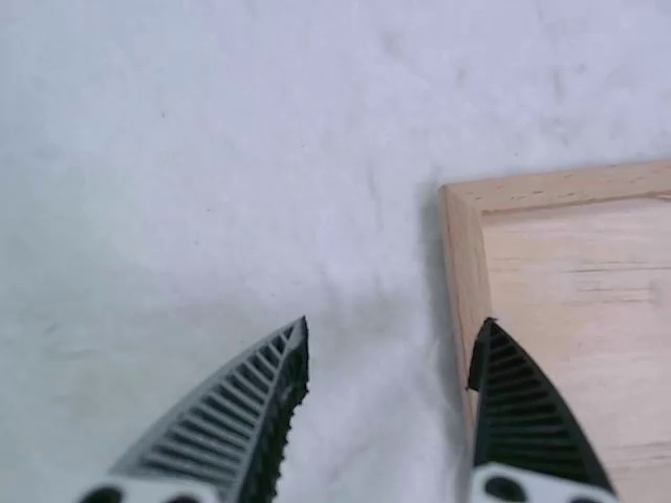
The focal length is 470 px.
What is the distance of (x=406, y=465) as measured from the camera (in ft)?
0.468

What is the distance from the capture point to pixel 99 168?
149 mm

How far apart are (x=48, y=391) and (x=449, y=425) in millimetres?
121

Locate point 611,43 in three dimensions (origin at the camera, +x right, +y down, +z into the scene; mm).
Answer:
(89, -68, 153)

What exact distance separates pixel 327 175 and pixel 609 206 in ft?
0.292

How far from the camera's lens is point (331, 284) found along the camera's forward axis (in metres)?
0.147

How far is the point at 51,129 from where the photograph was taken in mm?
150

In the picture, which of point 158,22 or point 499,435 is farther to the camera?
point 158,22

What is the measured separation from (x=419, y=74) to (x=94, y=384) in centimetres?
13.9

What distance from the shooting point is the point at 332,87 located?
152mm

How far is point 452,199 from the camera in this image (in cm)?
14.3

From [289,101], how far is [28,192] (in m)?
0.086

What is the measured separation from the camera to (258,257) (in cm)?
14.7

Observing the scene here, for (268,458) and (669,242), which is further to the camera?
(669,242)

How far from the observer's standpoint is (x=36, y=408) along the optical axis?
14.3cm

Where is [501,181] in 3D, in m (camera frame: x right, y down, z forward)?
(0.051, -0.022, 0.146)

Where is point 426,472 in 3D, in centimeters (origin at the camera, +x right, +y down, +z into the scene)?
(2.7, 6.5, 14.3)

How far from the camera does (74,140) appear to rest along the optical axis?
0.491 feet

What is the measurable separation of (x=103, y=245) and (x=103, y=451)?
2.43 inches

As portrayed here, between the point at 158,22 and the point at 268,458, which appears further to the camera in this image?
the point at 158,22

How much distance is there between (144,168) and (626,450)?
0.562 ft
